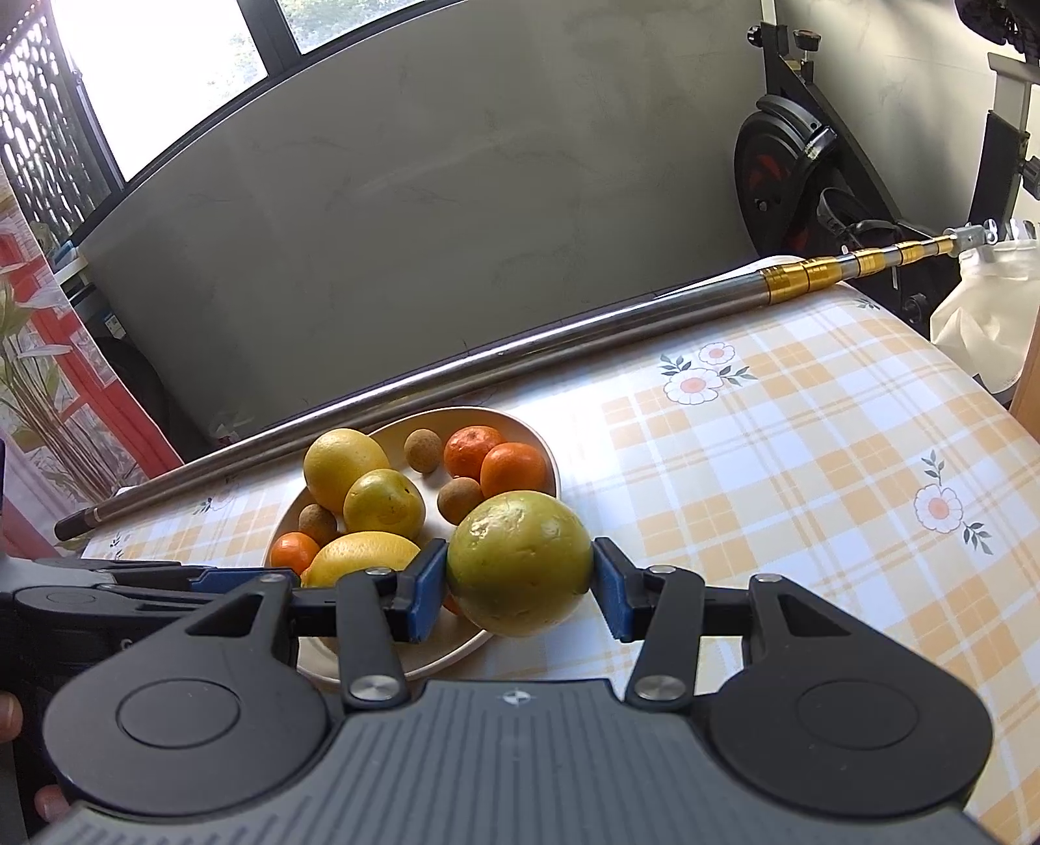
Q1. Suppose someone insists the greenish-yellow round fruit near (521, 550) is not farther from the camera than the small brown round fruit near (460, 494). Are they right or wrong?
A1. right

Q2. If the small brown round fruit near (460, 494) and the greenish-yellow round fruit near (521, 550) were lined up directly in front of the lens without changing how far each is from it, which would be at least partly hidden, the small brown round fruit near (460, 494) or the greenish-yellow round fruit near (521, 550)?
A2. the small brown round fruit

